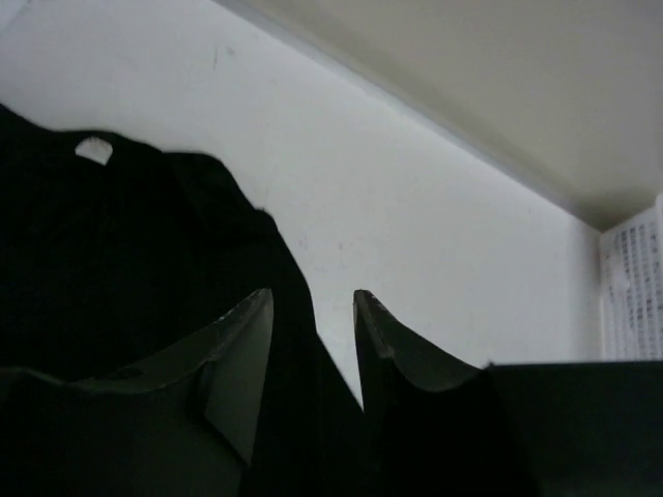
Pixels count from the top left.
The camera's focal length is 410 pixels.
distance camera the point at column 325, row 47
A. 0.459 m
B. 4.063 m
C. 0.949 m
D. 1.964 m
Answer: A. 0.459 m
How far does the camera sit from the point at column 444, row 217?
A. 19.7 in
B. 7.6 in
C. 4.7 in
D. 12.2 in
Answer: A. 19.7 in
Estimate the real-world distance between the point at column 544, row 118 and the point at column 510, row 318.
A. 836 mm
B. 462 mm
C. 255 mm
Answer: C. 255 mm
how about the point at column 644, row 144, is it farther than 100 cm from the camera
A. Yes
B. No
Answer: B. No
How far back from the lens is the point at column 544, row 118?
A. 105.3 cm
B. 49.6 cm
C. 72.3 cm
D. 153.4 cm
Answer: B. 49.6 cm
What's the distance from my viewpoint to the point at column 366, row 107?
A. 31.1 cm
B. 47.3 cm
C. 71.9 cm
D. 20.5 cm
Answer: B. 47.3 cm
